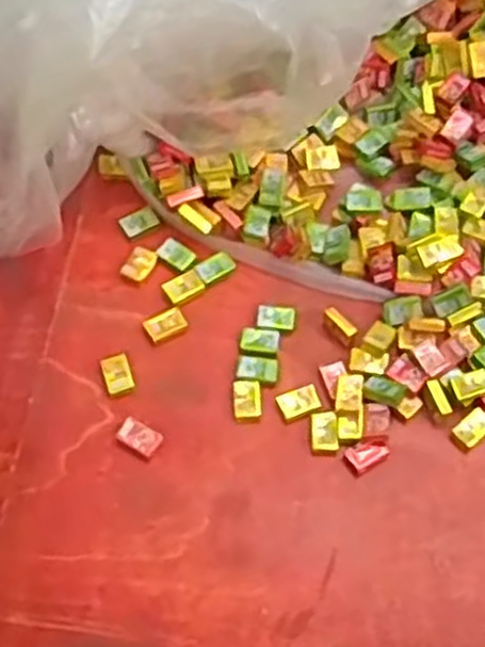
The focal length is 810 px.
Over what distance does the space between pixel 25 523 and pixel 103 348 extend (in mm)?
125

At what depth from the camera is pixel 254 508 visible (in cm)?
49.9

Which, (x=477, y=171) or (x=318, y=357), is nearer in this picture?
(x=318, y=357)

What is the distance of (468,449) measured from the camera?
19.98 inches

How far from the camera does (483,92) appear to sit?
2.032ft

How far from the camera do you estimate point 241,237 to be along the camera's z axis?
580mm

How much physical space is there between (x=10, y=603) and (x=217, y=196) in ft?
0.98

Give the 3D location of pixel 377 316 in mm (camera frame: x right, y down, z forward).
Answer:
(93, -5, 552)

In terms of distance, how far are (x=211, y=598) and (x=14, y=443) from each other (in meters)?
0.16

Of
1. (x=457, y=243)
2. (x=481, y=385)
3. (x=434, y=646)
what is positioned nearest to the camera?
(x=434, y=646)

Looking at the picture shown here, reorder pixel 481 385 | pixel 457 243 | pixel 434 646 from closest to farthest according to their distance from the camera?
pixel 434 646 → pixel 481 385 → pixel 457 243

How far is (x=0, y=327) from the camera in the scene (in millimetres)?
572

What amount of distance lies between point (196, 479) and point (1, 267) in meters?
0.21

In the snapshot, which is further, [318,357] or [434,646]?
[318,357]

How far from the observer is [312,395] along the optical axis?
526mm

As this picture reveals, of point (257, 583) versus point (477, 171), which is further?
point (477, 171)

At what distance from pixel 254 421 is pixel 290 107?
0.648 ft

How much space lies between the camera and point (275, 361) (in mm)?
538

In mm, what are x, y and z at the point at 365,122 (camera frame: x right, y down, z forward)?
(93, -150, 623)

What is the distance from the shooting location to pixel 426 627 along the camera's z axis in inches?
18.08

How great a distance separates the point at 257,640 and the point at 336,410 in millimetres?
150

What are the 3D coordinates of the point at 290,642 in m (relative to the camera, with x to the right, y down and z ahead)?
(0.027, 0.186, 0.459)

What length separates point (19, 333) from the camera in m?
0.57
